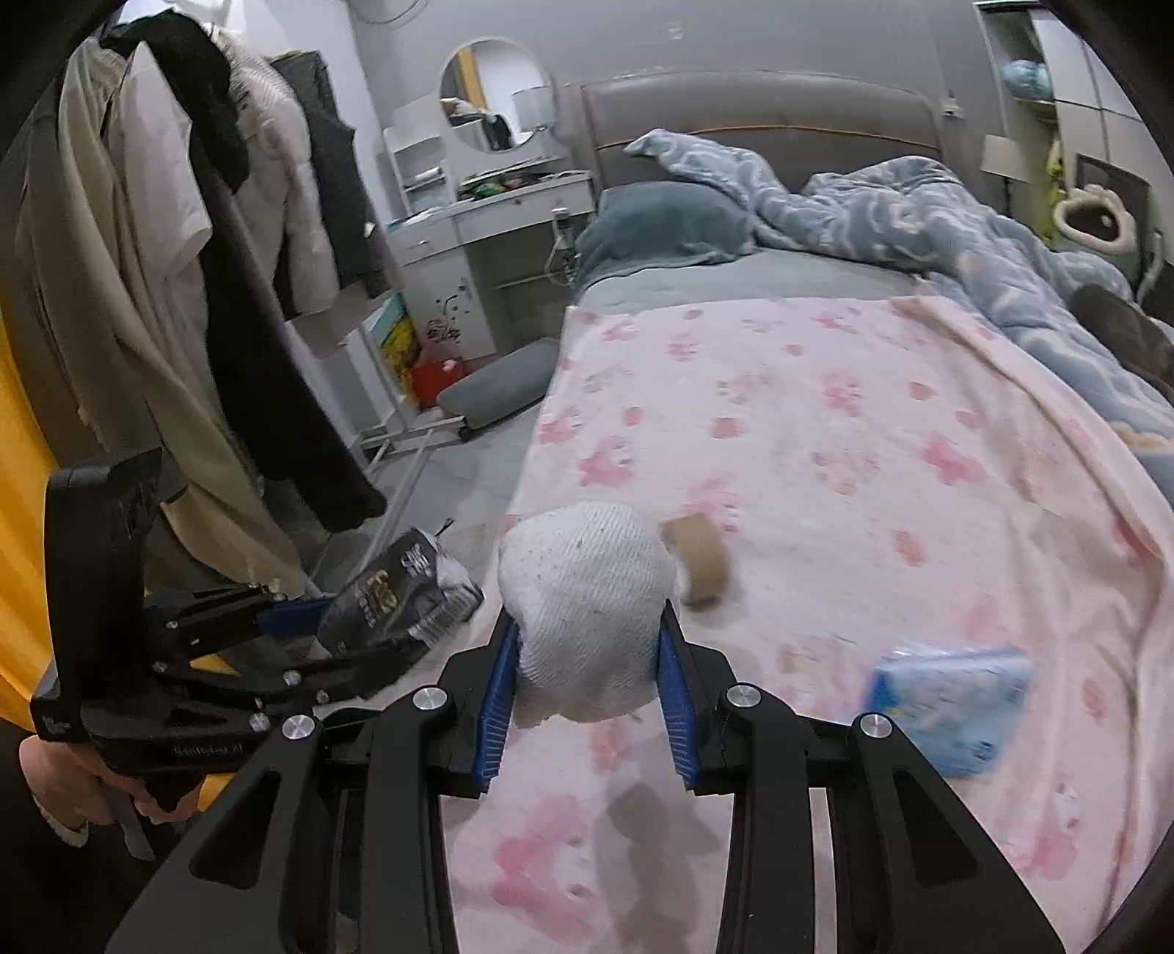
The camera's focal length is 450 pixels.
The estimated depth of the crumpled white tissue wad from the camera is 96 mm.
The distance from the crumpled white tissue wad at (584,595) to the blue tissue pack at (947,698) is 145 mm.
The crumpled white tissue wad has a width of 35 mm.
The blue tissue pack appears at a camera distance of 113 mm.
